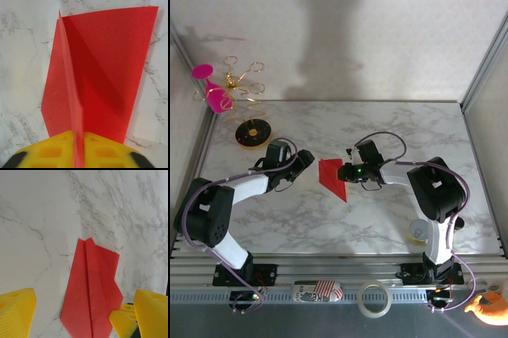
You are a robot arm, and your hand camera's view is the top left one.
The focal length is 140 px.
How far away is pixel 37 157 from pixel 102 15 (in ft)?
0.340

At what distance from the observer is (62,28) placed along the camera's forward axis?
0.135m

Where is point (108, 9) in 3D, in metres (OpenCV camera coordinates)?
(0.019, -0.057, 0.106)

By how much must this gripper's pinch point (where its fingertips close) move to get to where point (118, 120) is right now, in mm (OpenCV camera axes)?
(27, -11, 4)

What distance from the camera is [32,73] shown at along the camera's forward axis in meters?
0.169

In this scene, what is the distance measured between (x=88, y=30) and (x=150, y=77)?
6.3 centimetres

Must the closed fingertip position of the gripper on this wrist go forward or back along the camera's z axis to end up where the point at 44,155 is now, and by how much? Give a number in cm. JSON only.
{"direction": "back", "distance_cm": 2.4}

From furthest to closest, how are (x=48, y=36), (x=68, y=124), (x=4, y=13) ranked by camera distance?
(x=4, y=13)
(x=48, y=36)
(x=68, y=124)

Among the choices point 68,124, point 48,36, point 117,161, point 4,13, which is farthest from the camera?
point 4,13

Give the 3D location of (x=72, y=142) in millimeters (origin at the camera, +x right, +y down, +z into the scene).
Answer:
(-6, 32, 73)

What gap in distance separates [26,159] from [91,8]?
11.6cm

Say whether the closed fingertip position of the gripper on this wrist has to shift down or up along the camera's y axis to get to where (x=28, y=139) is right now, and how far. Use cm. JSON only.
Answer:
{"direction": "down", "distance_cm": 3.4}

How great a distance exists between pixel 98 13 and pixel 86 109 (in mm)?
77

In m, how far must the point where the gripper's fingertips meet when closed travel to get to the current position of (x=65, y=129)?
0.039

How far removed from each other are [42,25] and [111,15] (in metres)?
0.091

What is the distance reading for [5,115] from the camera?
21.6cm

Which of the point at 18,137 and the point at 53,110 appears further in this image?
the point at 18,137

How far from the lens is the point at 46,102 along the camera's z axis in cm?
14.8

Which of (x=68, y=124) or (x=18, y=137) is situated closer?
(x=68, y=124)

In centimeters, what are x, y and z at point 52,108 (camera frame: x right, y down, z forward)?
(-3.3, 2.5, 14.2)

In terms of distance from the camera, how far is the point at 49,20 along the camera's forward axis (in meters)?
0.151

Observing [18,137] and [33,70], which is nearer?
[33,70]

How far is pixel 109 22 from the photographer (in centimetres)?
10.3

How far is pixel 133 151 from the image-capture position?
0.065 m

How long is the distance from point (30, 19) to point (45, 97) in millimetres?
106

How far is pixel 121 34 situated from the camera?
9.7 centimetres

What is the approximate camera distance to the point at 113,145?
71 millimetres
